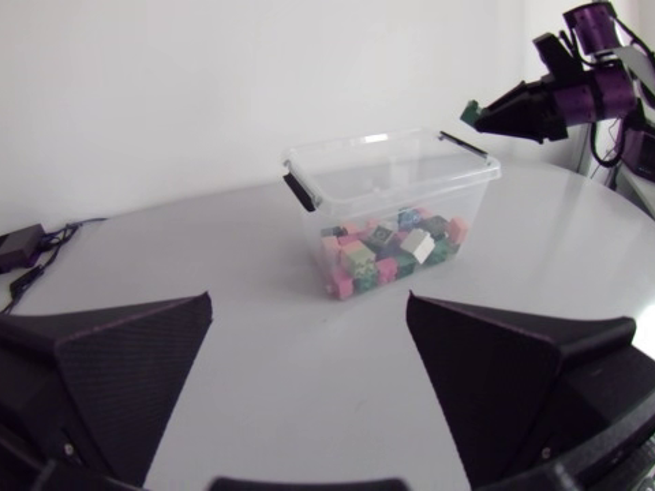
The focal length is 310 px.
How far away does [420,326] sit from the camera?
9.7cm

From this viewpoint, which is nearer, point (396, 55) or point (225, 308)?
point (225, 308)

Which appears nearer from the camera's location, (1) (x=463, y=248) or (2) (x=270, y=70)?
(1) (x=463, y=248)

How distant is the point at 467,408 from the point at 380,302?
1.215ft

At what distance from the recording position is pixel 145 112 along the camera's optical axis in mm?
546

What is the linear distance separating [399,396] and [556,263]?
399 millimetres

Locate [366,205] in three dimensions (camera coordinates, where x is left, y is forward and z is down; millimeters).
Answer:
(-40, 315, -41)

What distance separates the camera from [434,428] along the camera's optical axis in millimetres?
282

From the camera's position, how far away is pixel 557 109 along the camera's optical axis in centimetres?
22.7

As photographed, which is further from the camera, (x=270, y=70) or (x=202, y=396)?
(x=270, y=70)

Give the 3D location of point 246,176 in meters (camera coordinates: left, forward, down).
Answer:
(0.197, 0.721, -0.167)

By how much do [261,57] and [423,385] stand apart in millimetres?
665

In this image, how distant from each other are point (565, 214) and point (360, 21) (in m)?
0.67

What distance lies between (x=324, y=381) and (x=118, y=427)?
31.6 centimetres

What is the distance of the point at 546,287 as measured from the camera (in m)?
0.43

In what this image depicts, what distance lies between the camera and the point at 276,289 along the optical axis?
18.09 inches

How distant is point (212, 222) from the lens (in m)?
0.61

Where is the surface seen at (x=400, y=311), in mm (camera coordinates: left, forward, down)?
(-102, 418, 93)

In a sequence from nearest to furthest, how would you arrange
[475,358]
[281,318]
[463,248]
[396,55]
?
[475,358] → [281,318] → [463,248] → [396,55]

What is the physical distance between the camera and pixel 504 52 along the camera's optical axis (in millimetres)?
711

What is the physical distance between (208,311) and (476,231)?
56.8 cm

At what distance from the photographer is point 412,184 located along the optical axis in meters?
0.33

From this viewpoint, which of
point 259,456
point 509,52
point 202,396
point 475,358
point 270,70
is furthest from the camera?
point 509,52
